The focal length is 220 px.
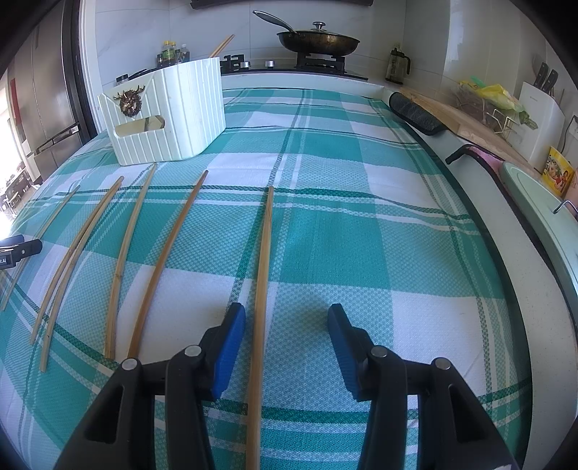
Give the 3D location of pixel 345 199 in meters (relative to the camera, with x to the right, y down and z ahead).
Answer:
(0.053, -0.045, 0.190)

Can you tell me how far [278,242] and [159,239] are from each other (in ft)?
0.32

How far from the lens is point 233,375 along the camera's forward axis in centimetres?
10.1

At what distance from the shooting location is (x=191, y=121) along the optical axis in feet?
0.70

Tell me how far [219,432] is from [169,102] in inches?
11.47

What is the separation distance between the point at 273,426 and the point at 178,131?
287 millimetres

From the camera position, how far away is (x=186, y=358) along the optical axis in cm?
6.9

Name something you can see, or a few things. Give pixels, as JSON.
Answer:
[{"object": "pan", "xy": [318, 42]}, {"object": "mint tray", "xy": [542, 217]}]

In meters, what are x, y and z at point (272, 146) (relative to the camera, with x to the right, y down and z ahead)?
(-0.016, -0.129, 0.258)

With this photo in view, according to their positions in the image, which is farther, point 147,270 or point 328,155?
point 328,155

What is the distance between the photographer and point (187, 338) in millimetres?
112

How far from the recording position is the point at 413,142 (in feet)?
0.94

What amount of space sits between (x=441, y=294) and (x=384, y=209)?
91 mm

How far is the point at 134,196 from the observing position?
199 millimetres

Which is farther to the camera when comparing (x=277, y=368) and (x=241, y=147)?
(x=241, y=147)

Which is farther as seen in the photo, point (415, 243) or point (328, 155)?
point (328, 155)

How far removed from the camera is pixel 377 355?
0.234ft

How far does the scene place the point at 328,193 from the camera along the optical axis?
0.20 m
